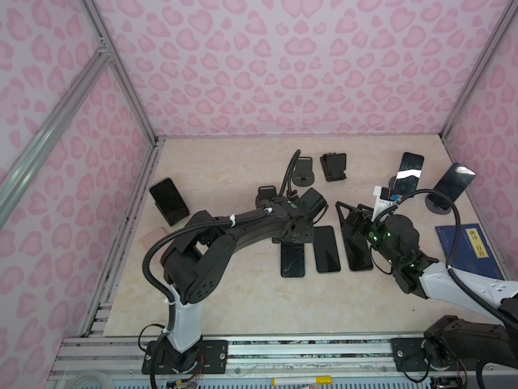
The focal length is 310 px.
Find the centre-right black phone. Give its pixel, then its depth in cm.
(326, 247), 92.9 cm
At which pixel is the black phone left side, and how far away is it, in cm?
(168, 201), 92.3 cm
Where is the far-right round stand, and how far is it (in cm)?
(433, 207), 102.6 cm
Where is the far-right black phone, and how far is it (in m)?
(454, 182), 0.942 m
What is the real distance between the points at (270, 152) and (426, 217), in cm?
59.1
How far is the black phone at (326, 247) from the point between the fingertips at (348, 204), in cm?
16.6
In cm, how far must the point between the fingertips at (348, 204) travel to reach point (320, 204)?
13.1
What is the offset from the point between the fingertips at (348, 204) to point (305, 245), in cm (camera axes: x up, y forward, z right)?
-13.3, 6.3, -11.4
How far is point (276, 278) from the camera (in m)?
0.873
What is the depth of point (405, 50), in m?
0.998
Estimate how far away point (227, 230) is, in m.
0.522
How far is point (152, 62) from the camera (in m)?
1.011
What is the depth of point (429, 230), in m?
0.971
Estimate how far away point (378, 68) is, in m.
1.044
